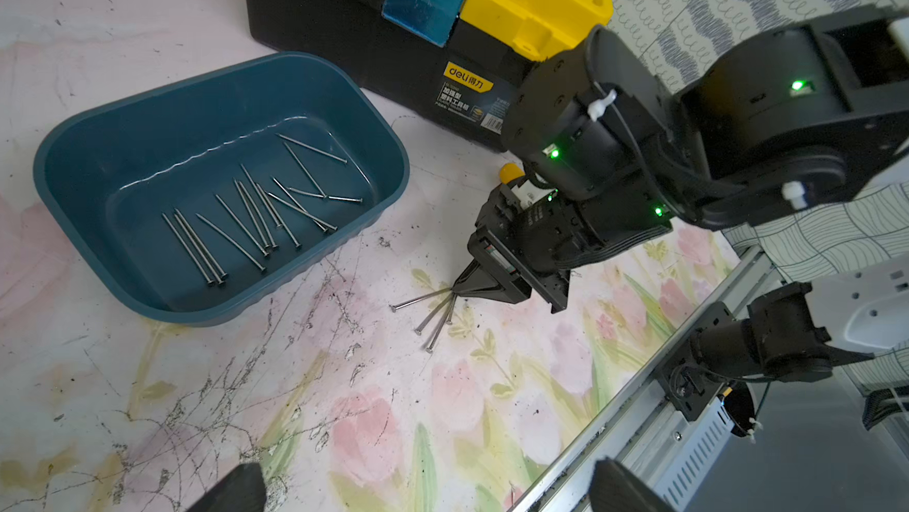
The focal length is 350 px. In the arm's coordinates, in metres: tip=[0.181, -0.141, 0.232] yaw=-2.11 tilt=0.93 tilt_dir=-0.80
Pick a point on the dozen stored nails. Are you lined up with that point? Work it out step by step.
Dozen stored nails: pixel (254, 214)
Where the gripper would land, going straight down: (339, 461)
Error right in the picture ≈ -0.098 m
Error up in the picture ≈ 0.194 m
Picture right, in the arm's axes = (cos(yaw), sin(yaw)) = (cos(-2.11), sin(-2.11)) = (-0.513, -0.858)
Picture up, in the arm's axes = (-sin(yaw), cos(yaw)) = (0.858, -0.513)
Move = error right * picture right + error up * picture up = -0.098 * (-0.513, -0.858) + 0.194 * (0.858, -0.513) = (0.217, -0.015) m
Target = tip + move = (0.181, -0.141) + (0.217, -0.015) = (0.398, -0.156) m
Length of the move = sqrt(0.217^2 + (-0.015)^2) = 0.218 m
Lined up (within 0.02 m)? 0.218 >= 0.02, so no
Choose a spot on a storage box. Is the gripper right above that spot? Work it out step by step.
Storage box: pixel (98, 160)
Where the gripper would land, going straight down: (339, 461)
Error right in the picture ≈ -0.200 m
Error up in the picture ≈ 0.192 m
Picture right, in the arm's axes = (cos(yaw), sin(yaw)) = (cos(-2.11), sin(-2.11)) = (-0.513, -0.858)
Picture up, in the arm's axes = (-sin(yaw), cos(yaw)) = (0.858, -0.513)
Move = error right * picture right + error up * picture up = -0.200 * (-0.513, -0.858) + 0.192 * (0.858, -0.513) = (0.267, 0.073) m
Target = tip + move = (0.181, -0.141) + (0.267, 0.073) = (0.448, -0.068) m
Length of the move = sqrt(0.267^2 + 0.073^2) = 0.277 m
Lined up (within 0.02 m)? 0.277 >= 0.02, so no
